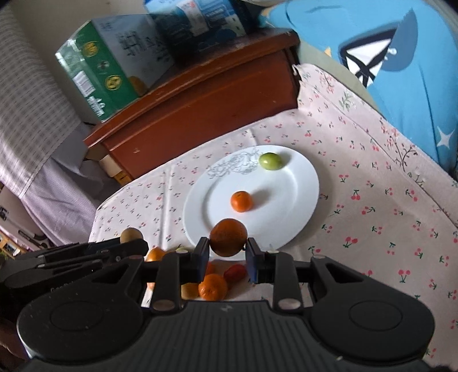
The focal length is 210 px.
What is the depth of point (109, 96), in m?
0.34
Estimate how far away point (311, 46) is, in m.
0.27
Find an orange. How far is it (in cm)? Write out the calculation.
Pixel: (228, 237)
Endpoints: (228, 218), (228, 256)
Size in the image = 256 − 218 = 38 px
Physical size ≈ 2.7 cm
Depth = focal length × physical size ÷ size in the image = 210 × 2.7 ÷ 38 = 14.9 cm
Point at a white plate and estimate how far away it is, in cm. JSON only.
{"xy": [298, 197], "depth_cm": 26.8}
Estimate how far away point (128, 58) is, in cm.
33.1
